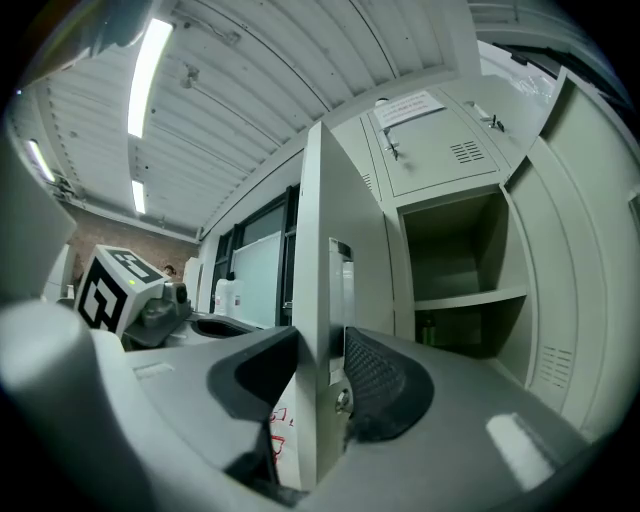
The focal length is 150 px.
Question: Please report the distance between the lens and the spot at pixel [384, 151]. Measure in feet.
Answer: It's roughly 1.2 ft from the lens.

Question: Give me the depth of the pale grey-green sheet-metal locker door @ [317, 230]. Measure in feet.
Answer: Roughly 0.4 ft from the viewpoint.

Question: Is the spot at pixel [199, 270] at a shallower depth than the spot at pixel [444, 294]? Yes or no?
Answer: no

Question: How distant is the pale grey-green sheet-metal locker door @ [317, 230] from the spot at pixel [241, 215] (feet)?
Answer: ~9.8 ft

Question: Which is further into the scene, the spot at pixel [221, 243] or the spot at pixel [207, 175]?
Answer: I think the spot at pixel [221, 243].

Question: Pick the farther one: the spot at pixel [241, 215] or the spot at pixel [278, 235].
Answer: It would be the spot at pixel [241, 215].

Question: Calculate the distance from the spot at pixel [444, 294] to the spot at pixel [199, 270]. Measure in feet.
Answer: Around 13.5 ft, point to point.

